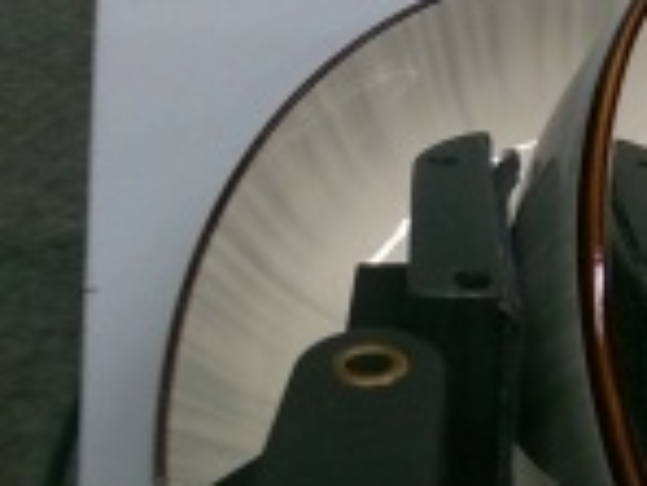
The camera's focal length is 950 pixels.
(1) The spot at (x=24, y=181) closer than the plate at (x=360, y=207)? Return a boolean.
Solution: False
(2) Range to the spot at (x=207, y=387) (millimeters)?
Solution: The depth is 147 millimeters.
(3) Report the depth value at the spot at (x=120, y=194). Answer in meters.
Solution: It's about 0.19 meters away.
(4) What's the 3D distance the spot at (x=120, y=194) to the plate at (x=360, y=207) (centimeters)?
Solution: 5 centimeters or so.
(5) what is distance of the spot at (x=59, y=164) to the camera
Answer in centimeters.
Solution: The camera is 90 centimeters from the spot at (x=59, y=164).
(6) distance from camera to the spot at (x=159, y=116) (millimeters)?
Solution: 196 millimeters.
